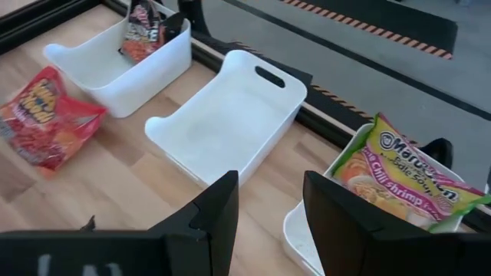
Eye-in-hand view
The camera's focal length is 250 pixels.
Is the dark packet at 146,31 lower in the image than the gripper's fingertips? No.
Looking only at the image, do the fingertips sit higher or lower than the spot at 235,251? In the image, the fingertips appear higher than the spot at 235,251.
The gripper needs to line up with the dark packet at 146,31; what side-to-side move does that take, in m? Just about 0.177 m to the left.
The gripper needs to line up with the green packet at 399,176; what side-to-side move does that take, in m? Just about 0.164 m to the right.
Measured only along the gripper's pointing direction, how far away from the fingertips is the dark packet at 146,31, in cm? It's 33.8 cm.
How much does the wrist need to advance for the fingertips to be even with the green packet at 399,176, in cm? 15.6 cm in the pointing direction.
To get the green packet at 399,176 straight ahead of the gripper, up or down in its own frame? Move the gripper down.
